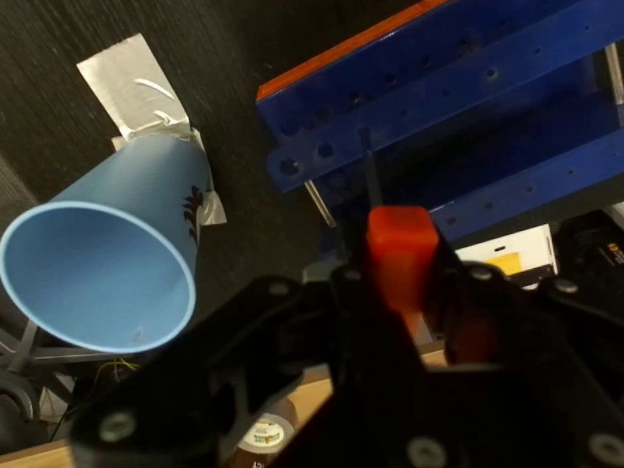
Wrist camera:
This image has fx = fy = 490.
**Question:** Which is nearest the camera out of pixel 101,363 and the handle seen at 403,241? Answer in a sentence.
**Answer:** Comparing how far pixel 101,363 and the handle seen at 403,241 are from the camera, the nearer is the handle seen at 403,241.

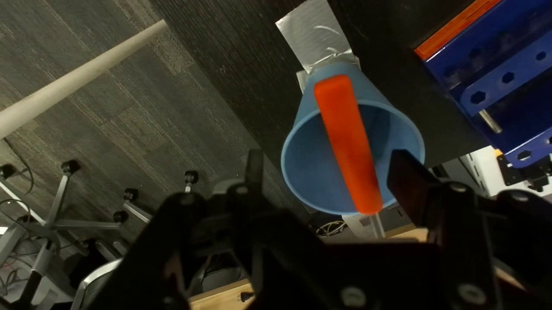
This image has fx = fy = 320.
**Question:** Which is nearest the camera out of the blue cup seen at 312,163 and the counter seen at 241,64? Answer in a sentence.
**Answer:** Comparing how far the blue cup seen at 312,163 and the counter seen at 241,64 are from the camera, the nearer is the blue cup.

